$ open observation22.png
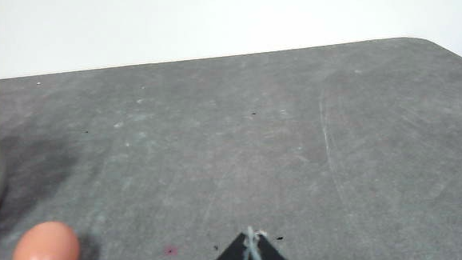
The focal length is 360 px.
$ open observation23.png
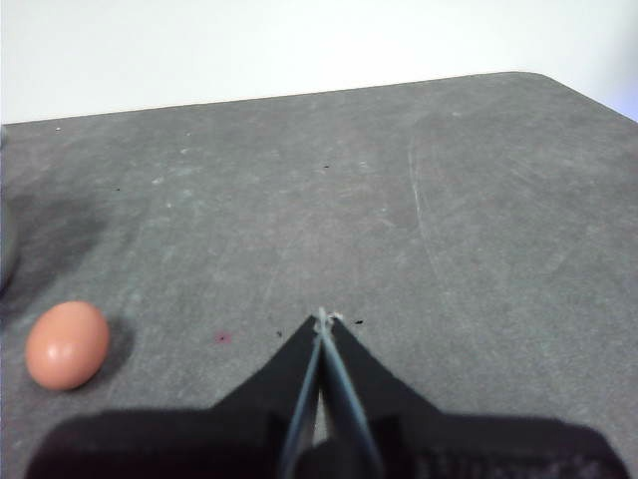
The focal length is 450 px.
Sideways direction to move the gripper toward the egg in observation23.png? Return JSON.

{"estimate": "left"}

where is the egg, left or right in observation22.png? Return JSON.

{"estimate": "left"}

